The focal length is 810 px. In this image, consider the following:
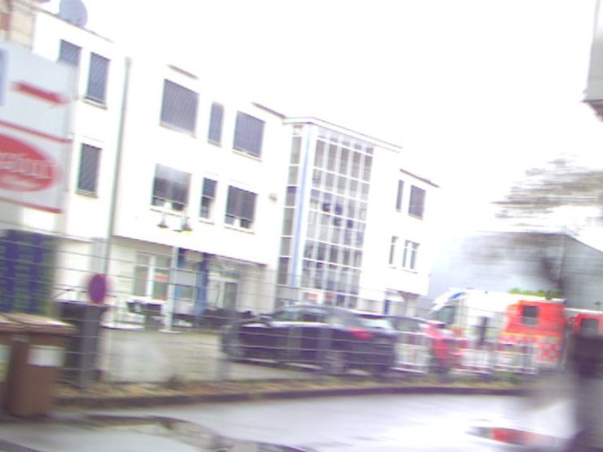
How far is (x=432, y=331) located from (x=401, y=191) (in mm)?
28155

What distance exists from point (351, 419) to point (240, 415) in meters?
1.67

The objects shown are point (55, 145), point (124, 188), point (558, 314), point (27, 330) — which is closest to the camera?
point (558, 314)

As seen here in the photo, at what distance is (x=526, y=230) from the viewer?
4818mm

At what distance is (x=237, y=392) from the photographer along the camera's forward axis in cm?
1252

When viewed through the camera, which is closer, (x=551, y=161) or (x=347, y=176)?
(x=551, y=161)

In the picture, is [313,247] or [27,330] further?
[313,247]

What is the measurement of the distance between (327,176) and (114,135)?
535 inches

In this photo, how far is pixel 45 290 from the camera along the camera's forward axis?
1015 cm

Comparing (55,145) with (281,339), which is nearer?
(55,145)

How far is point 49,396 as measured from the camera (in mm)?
9205

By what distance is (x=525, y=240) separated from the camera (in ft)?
15.4

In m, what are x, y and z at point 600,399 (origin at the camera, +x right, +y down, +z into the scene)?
(2.02, 1.11, 5.18)

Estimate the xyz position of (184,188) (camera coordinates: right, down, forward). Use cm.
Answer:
(-464, -137, 3419)

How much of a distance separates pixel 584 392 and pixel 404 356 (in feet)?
38.8

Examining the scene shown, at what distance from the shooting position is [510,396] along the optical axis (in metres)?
19.8

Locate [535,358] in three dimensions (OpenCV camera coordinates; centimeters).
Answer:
(790, 424, 2618)

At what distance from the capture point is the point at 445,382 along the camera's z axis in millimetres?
18281

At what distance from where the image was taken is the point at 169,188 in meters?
33.6

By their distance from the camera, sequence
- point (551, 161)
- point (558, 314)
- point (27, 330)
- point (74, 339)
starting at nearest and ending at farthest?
1. point (551, 161)
2. point (558, 314)
3. point (27, 330)
4. point (74, 339)

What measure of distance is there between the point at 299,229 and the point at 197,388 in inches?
1007

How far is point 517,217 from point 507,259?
1.32 feet

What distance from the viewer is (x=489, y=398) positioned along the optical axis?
18234mm
